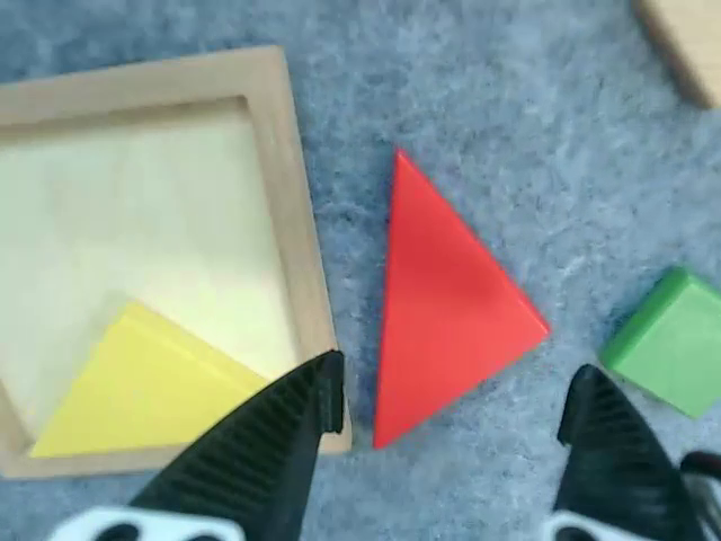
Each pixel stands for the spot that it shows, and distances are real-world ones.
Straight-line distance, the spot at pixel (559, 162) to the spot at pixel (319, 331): 3.2 inches.
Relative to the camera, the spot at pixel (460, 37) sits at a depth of 4.9 inches.
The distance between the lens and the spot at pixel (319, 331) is 5.8 inches.
